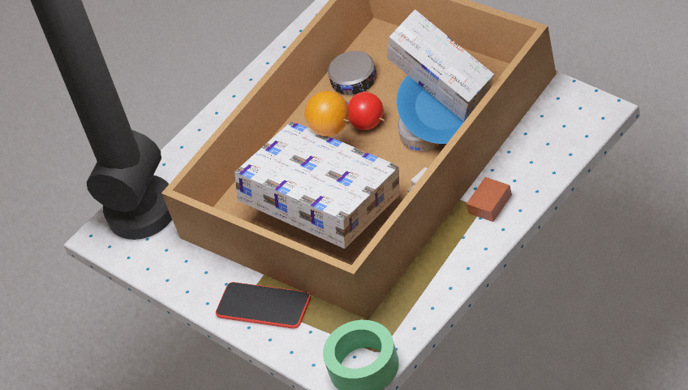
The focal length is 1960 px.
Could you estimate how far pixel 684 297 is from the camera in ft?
12.76

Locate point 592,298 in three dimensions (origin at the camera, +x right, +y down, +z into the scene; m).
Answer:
(0.499, 0.207, 3.933)

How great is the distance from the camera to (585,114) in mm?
3382

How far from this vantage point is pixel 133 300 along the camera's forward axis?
417.6 cm

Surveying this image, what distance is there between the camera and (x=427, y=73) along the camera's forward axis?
3.31 metres

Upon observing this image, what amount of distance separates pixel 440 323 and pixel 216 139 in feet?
1.71

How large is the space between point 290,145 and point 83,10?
0.46 m

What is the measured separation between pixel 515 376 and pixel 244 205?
29.82 inches

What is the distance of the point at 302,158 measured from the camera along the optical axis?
3.29 m

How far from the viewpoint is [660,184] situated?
4.09m

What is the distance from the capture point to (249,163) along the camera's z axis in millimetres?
3290

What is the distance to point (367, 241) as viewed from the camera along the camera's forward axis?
328.8 centimetres

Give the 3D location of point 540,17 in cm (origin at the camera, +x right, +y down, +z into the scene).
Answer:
(45.0, -40.6, 448.6)

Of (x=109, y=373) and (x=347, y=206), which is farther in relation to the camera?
(x=109, y=373)

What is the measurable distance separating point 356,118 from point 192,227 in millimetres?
349

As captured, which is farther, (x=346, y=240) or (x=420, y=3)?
(x=420, y=3)

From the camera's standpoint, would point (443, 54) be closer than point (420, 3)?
Yes
